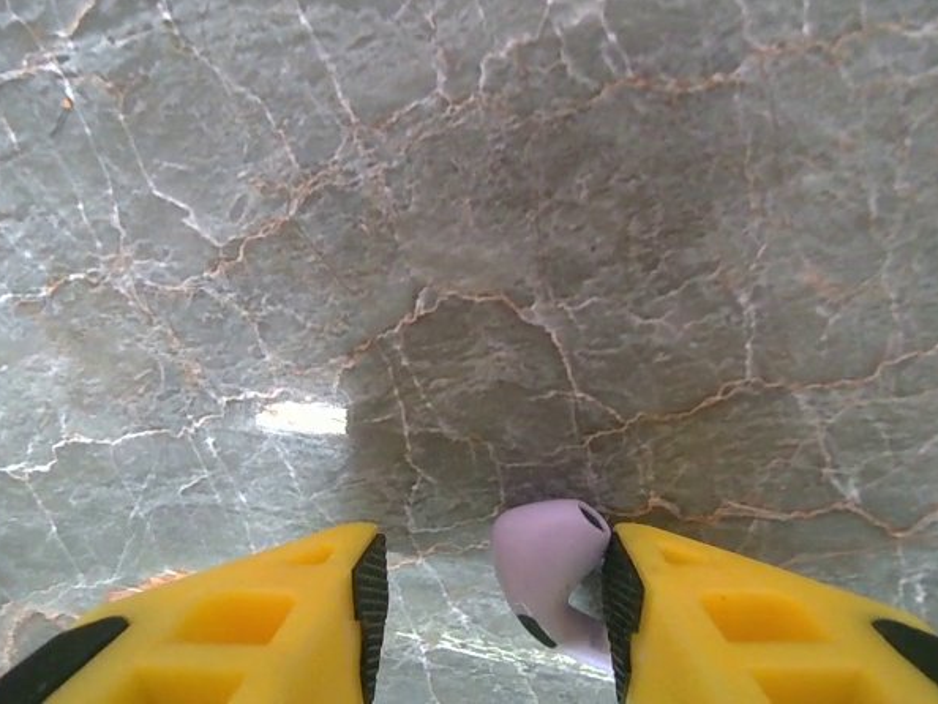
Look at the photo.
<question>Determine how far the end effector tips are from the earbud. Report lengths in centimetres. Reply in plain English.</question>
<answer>It measures 1.0 cm.</answer>
